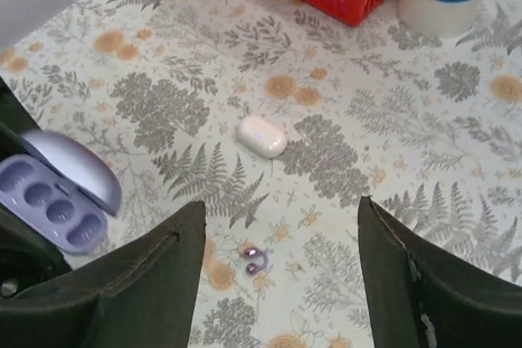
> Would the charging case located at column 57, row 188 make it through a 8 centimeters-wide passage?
yes
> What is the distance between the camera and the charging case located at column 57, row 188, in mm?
227
